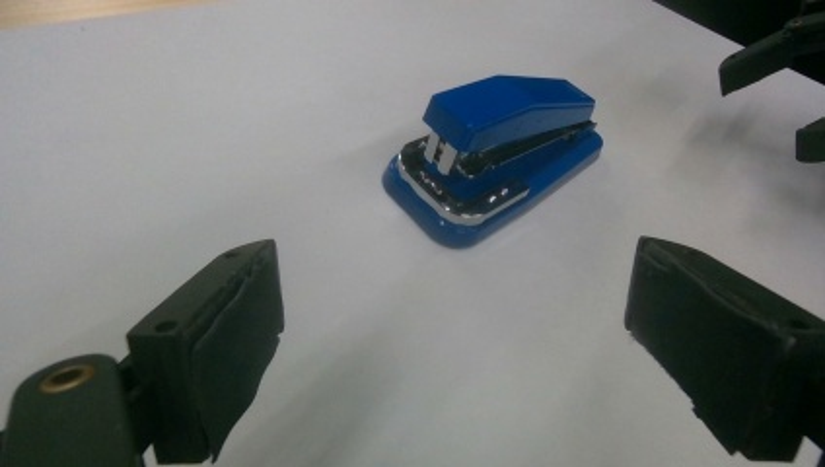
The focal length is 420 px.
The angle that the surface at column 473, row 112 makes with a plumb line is 86 deg.
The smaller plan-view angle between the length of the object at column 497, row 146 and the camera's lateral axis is 39 deg.
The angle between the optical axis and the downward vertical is 40 deg.
